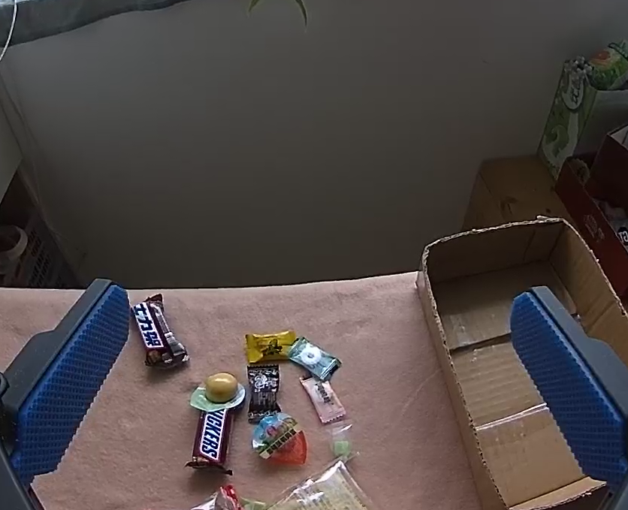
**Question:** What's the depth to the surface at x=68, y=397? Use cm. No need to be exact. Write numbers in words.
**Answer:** Nine centimetres

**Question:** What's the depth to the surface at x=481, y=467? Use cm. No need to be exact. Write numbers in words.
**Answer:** Thirty-one centimetres

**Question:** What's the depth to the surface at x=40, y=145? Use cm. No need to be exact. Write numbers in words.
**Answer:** Seventy-eight centimetres

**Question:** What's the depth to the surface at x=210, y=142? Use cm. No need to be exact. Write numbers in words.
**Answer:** Eighty-three centimetres

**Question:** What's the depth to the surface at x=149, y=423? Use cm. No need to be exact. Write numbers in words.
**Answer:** Thirty-eight centimetres

